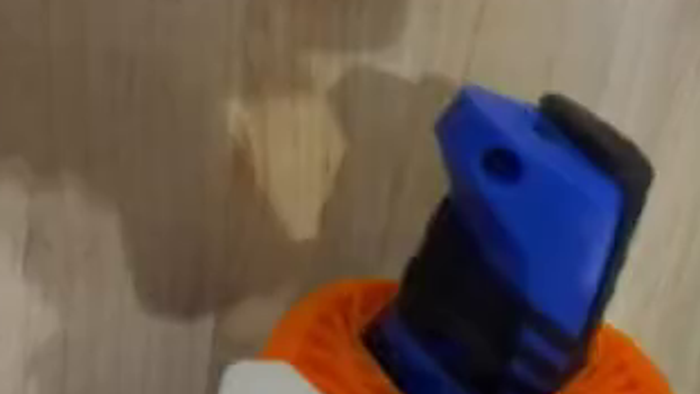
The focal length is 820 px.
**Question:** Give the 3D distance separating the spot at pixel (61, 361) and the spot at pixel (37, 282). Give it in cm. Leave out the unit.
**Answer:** 2.2

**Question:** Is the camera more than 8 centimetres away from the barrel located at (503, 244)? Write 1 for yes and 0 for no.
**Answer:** 1

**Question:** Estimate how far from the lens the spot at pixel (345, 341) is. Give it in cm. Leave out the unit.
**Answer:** 17.3

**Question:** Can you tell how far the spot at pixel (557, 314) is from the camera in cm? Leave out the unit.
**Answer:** 16.0

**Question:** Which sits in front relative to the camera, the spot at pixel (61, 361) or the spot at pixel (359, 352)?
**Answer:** spot at pixel (359, 352)

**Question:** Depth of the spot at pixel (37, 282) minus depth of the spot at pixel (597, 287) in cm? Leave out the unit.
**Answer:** 4.6

